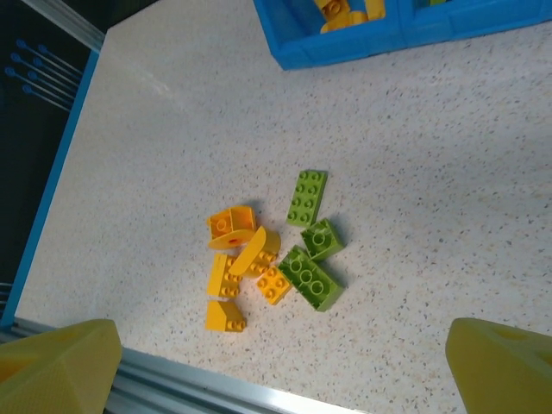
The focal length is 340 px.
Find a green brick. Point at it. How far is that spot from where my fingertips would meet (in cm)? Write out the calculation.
Where the fingertips would meet: pixel (282, 335), depth ≈ 9.3 cm
Green brick: pixel (321, 237), depth ≈ 34.4 cm
Ahead = object depth - fingertip depth = 34.4 - 9.3 = 25.1 cm
Right of the fingertips ≈ 4.3 cm
Down from the fingertips ≈ -0.7 cm
Straight-line distance = √(ahead² + right² + down²) = √(25.1² + 4.3² + (-0.7)²) = 25.5 cm
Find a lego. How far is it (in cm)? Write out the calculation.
Location: (321, 291)
Edge pixels: (286, 257), (333, 302)
Size in pixels = √((333 - 286)² + (302 - 257)²) = 65 px
Physical size ≈ 6.7 cm
Distance from the camera = focal length × physical size / size in pixels = 340 × 6.7 / 65 = 35.0 cm
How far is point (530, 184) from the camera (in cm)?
27.5
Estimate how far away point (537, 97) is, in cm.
29.1
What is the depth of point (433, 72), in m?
0.35
